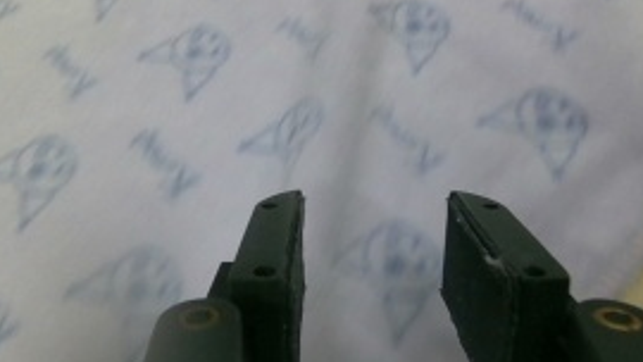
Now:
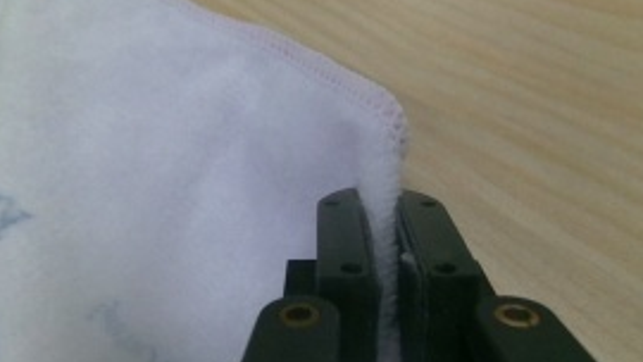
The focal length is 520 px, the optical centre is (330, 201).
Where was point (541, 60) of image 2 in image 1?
out of view
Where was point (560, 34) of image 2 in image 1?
out of view
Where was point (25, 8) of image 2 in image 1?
out of view
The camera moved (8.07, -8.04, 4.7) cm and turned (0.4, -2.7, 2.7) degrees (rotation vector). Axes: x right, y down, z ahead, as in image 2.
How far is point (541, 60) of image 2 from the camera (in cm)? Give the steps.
Same point in image 1: out of view, so can't triangulate
Estimated depth ~ 14.7 cm
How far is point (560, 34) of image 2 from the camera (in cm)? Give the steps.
Same point in image 1: out of view, so can't triangulate
Estimated depth ~ 15.0 cm
